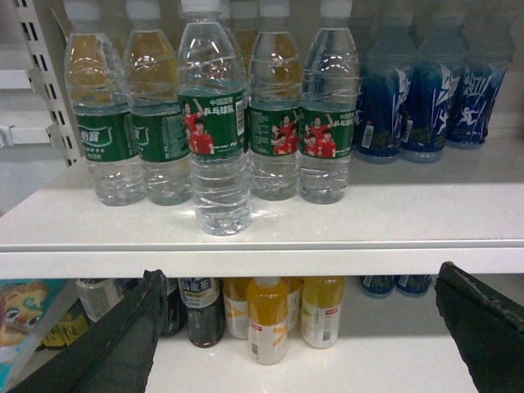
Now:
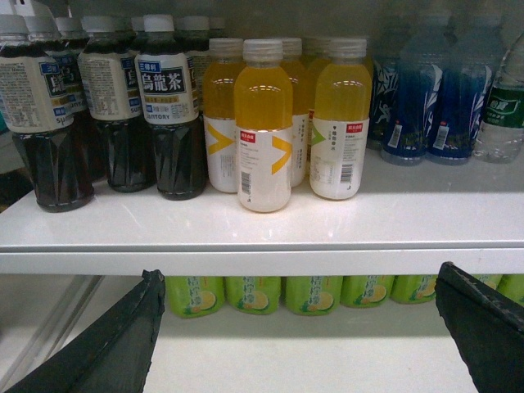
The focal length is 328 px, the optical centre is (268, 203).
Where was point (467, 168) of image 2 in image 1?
[425, 302]
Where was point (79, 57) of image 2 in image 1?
hidden
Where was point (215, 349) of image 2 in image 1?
out of view
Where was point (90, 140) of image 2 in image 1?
hidden
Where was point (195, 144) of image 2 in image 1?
[218, 314]
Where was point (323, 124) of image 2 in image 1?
[310, 306]
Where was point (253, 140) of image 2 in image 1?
[260, 330]
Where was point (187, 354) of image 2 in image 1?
out of view
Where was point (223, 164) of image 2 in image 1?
[238, 325]
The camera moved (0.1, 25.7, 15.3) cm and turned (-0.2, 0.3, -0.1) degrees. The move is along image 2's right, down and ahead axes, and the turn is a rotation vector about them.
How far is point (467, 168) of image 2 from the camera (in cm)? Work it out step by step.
Match in image 1: (425, 302)
Lens distortion: small
With the camera's turn undone = (425, 302) rotated by (0.2, -0.3, 0.1) degrees = (423, 301)
Parallax in y = 301 - 168 = 133 px
Pixels from centre = 301 - 203 = 98 px
Depth = (focal length × move down - pixels from centre × move ahead) / parallax = (328 × 25.7 - 98 × 15.3) / 133 = (8429.6 - 1499.4) / 133 = 6930.2 / 133 = 52.1 cm
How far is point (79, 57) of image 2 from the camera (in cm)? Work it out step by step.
Match in image 1: hidden, so can't triangulate
Depth by eye ≈ 36.5 cm
